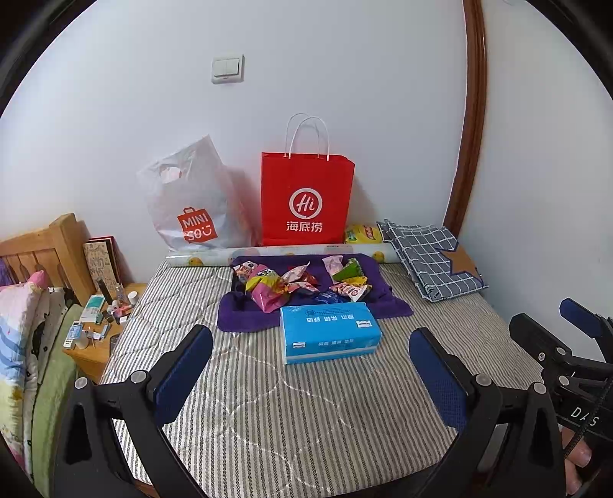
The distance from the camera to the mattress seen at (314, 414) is 28.1 centimetres.
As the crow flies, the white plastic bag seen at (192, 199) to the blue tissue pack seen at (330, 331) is 42.6 centimetres.
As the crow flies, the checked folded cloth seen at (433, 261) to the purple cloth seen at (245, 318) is 53.4 centimetres.
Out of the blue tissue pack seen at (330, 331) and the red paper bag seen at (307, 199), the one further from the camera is the red paper bag.
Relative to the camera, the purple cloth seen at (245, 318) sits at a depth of 39.9 centimetres.
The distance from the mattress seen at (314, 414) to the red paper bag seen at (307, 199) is 48.4 centimetres.
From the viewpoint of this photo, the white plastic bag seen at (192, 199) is 49.4 centimetres away.
